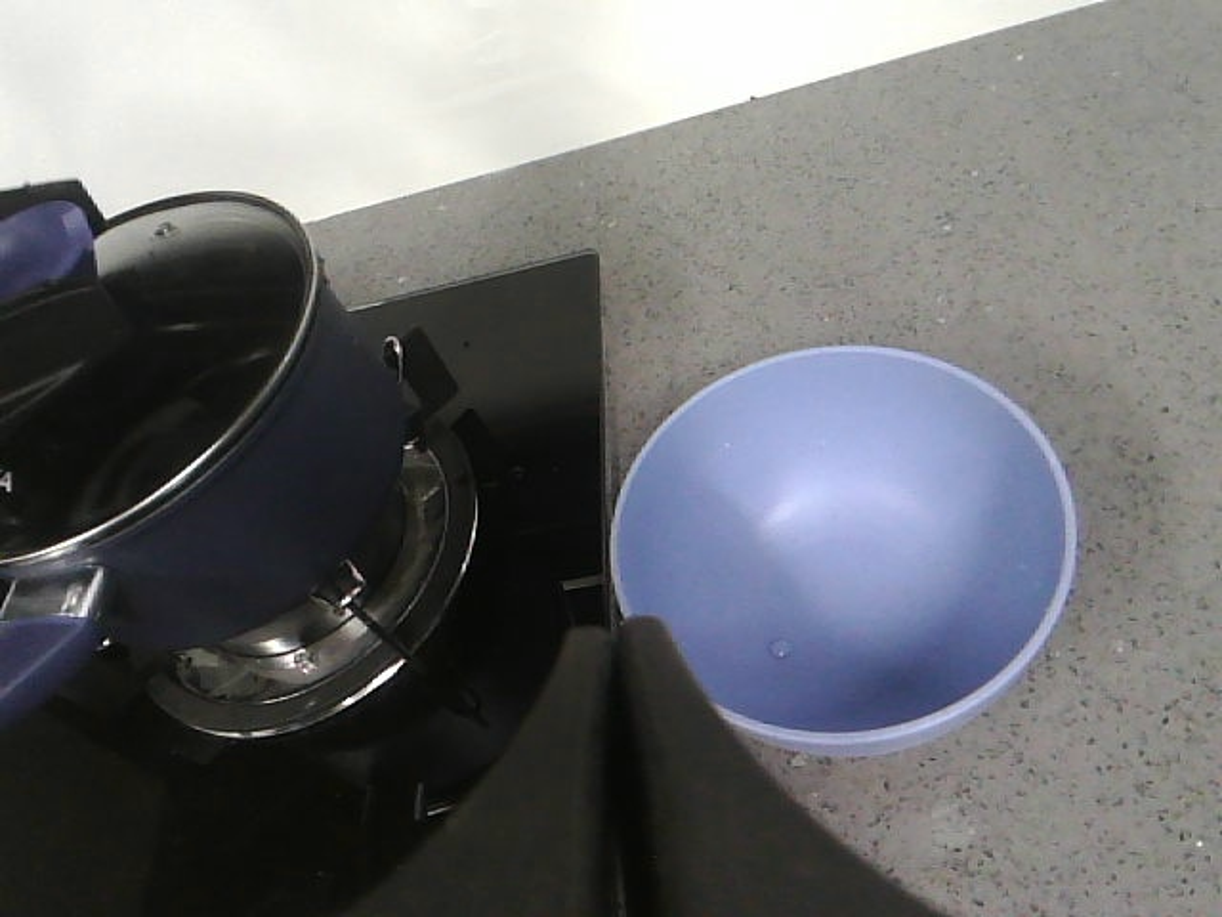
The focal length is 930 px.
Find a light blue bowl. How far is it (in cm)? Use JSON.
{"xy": [846, 530], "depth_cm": 37.0}
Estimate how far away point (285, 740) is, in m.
0.399
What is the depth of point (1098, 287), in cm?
42.6
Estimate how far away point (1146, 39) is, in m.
0.514
